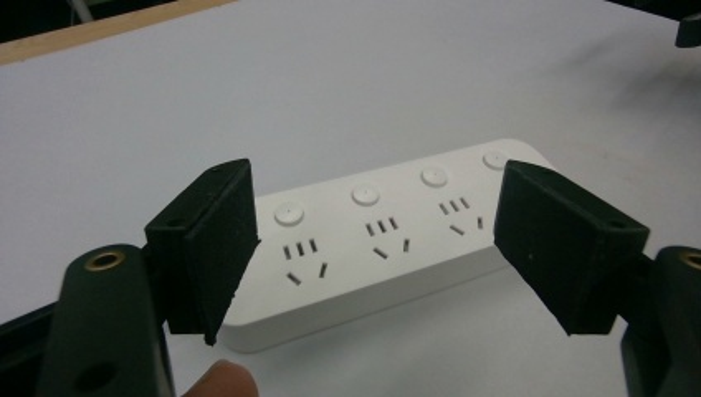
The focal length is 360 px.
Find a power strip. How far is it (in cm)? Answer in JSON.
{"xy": [376, 235], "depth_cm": 17.9}
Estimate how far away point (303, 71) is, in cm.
34.0
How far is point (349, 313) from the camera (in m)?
0.175
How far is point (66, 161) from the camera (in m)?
0.253
